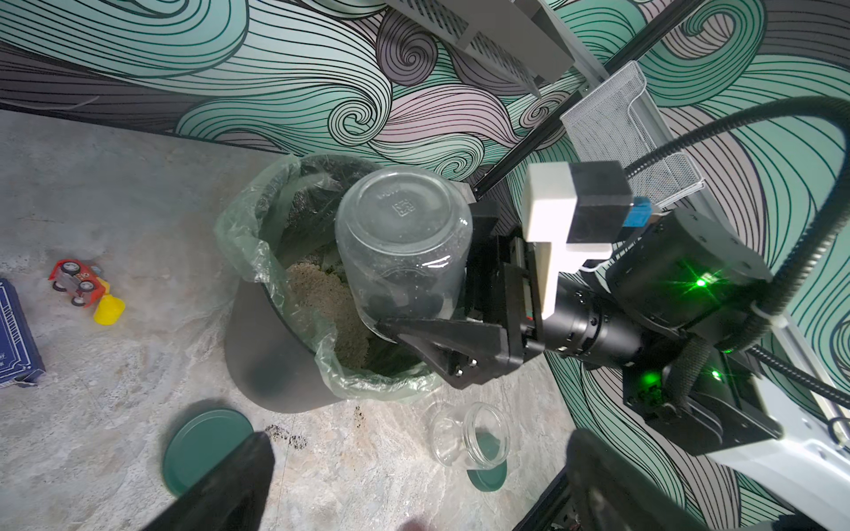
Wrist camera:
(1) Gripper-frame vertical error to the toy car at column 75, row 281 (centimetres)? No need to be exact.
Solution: down by 6 cm
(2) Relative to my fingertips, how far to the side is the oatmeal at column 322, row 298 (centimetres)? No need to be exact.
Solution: left by 13 cm
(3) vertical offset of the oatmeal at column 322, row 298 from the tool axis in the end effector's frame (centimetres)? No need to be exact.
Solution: down by 12 cm
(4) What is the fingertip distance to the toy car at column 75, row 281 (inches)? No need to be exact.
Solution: around 16 in
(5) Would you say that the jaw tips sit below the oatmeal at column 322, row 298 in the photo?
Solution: yes
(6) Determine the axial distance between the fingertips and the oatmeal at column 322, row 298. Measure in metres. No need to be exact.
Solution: around 0.27 m
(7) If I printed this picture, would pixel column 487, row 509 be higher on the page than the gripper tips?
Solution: no
